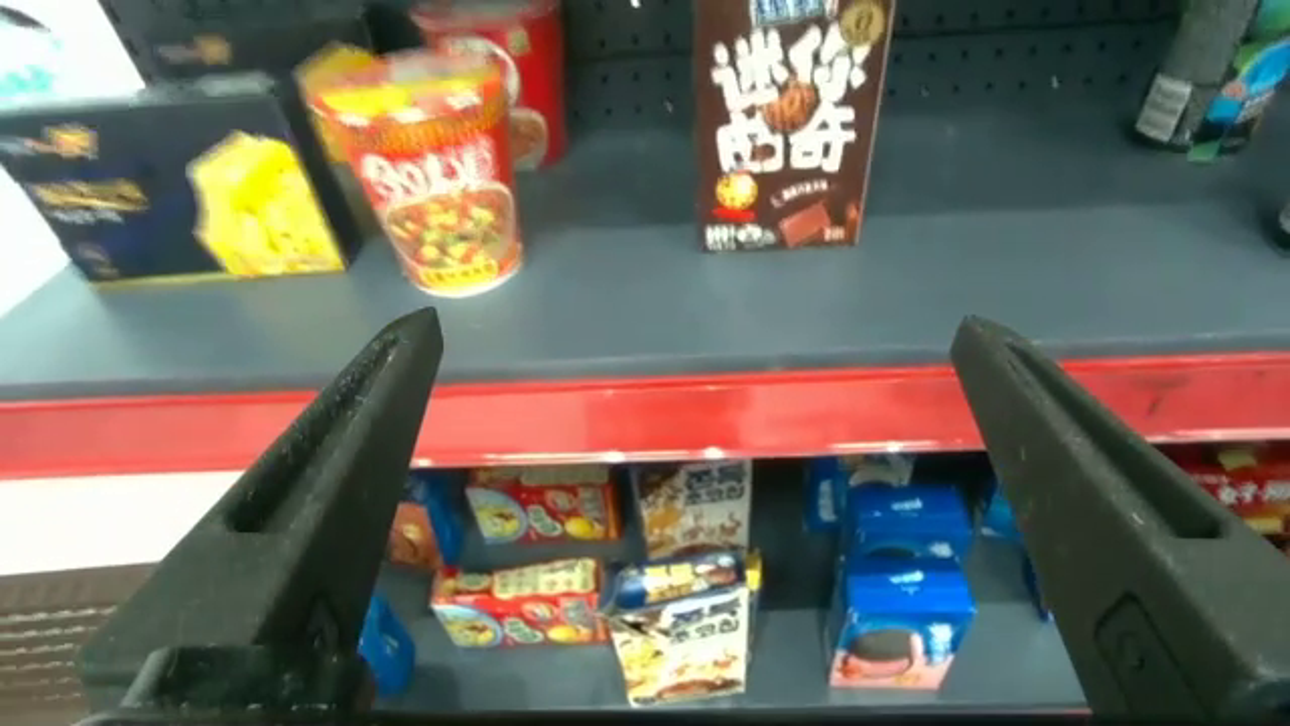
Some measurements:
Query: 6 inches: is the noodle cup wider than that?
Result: no
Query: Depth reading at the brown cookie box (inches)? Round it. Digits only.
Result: 13
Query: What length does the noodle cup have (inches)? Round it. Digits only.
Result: 5
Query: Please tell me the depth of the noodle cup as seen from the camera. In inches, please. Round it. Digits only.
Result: 12
